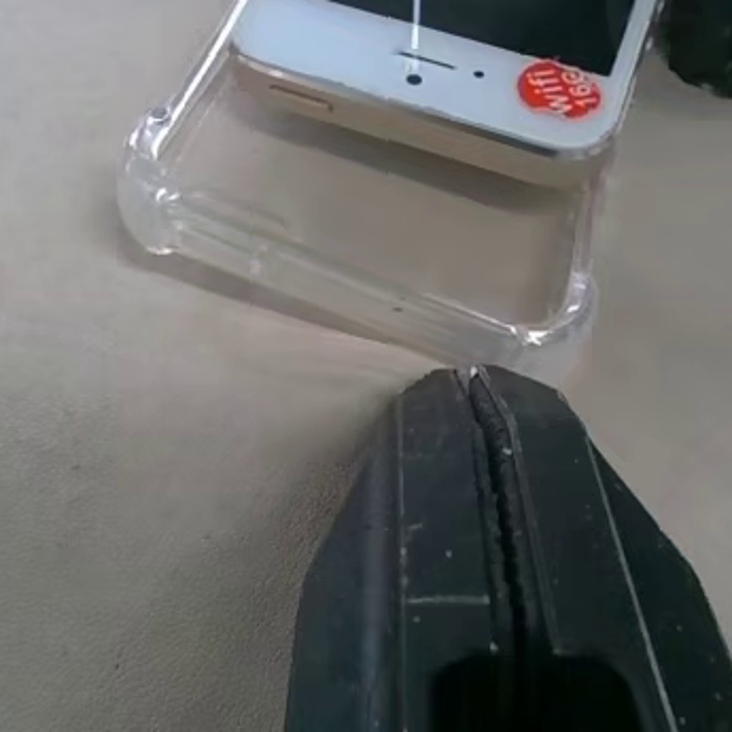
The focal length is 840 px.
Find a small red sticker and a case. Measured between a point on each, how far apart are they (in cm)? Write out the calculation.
Small red sticker: pixel (550, 85), depth ≈ 10.5 cm
Case: pixel (438, 255), depth ≈ 11.3 cm
Difference across the image ≈ 2.5 cm
Depth difference = 11.3 − 10.5 = 0.8 cm
Distance = √(difference across the image² + depth difference²) = √(2.5² + 0.8²) = 2.6 cm
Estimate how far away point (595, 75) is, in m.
0.107
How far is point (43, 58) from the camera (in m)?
0.127
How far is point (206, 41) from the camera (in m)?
0.130
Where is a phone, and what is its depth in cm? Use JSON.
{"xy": [457, 5], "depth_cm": 11.4}
